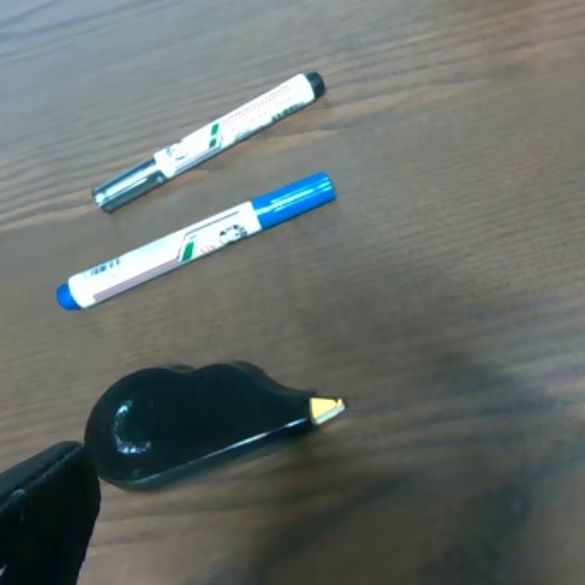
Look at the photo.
Input: Quick one: depth of the black tape dispenser in inches?
Output: 8.0 inches, roughly.
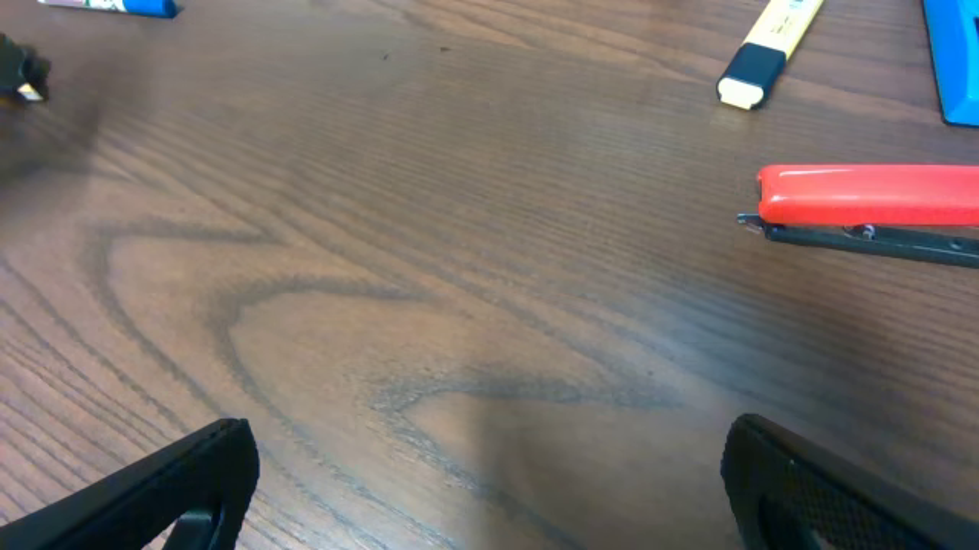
Input: Quick one: depth of the yellow highlighter seen at (773, 42) in inches?
Output: 10.3 inches, roughly.
